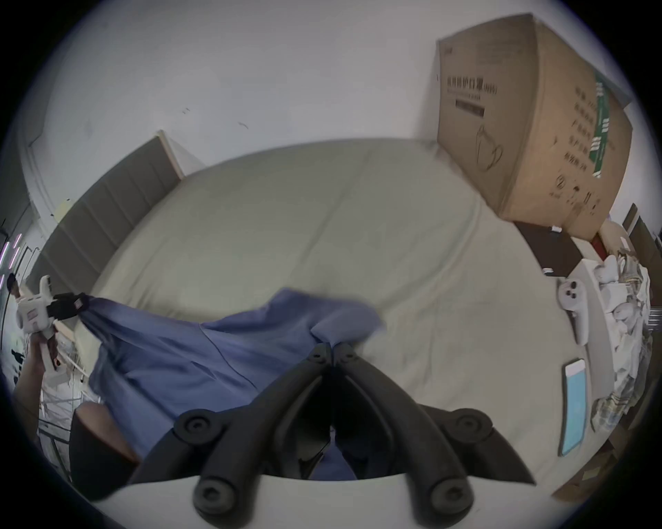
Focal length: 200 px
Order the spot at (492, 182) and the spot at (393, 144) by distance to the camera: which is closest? The spot at (492, 182)
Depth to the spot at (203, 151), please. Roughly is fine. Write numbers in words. Eighty-seven centimetres
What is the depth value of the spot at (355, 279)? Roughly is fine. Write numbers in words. Twenty-nine centimetres
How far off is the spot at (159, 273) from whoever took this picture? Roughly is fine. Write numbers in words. Thirty-eight centimetres
